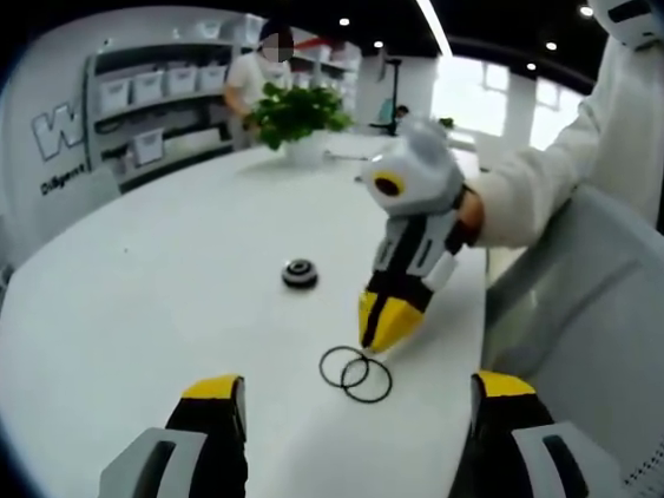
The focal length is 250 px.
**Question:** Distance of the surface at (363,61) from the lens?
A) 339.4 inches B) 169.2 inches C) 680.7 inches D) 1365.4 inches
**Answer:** B

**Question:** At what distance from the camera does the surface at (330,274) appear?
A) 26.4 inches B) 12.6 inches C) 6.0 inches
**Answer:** B

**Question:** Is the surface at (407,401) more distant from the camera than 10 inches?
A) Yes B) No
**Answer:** B

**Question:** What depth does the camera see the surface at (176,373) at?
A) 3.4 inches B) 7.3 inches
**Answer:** B

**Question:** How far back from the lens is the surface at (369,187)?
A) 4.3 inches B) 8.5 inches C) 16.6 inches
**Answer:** B

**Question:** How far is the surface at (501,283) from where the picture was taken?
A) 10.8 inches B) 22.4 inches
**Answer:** A

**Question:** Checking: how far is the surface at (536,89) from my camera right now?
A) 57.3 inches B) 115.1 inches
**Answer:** B

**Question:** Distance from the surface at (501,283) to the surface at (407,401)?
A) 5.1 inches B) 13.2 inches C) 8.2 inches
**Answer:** C

